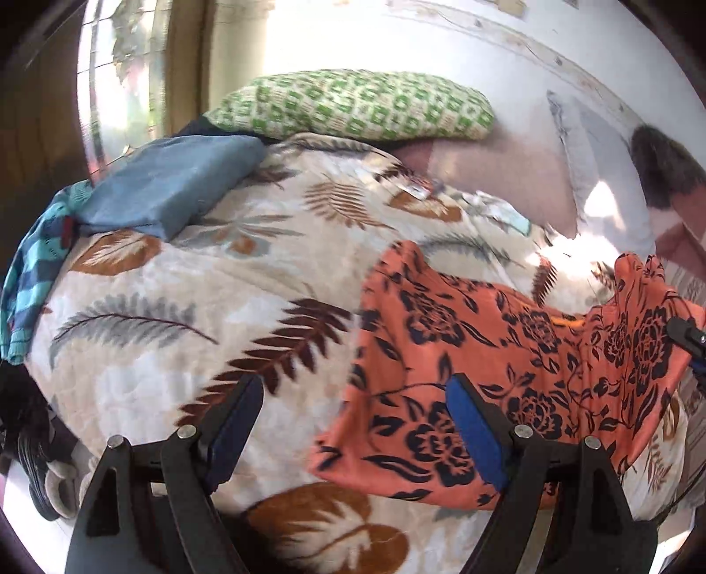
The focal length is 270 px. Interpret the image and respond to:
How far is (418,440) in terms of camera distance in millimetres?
183

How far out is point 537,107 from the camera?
0.565 meters

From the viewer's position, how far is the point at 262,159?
48.1cm

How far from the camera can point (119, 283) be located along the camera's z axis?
9.32 inches

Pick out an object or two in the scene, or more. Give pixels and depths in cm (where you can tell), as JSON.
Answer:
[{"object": "teal patterned cloth", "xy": [31, 274]}, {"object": "pinkish pillow", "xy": [499, 172], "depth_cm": 54.2}, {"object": "folded blue garment", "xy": [168, 186], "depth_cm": 30.5}, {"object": "green-and-white pillow", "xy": [353, 106], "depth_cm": 47.2}, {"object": "leaf-patterned blanket", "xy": [185, 283], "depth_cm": 25.8}]

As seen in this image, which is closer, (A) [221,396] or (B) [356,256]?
(A) [221,396]

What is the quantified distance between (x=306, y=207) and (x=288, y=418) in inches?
12.65

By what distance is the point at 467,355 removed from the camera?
238mm

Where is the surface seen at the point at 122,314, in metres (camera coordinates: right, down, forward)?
(-0.248, 0.010, 0.215)

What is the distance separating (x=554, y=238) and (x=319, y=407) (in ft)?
2.134

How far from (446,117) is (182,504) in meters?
0.669

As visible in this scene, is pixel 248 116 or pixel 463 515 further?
pixel 248 116

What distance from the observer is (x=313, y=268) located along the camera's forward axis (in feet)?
1.040

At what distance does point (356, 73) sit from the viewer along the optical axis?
497mm

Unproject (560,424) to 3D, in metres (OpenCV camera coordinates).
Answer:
(0.212, 0.122, 0.195)

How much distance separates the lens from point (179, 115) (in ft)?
2.346

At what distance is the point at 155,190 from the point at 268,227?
19.6 centimetres

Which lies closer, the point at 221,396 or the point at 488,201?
the point at 221,396
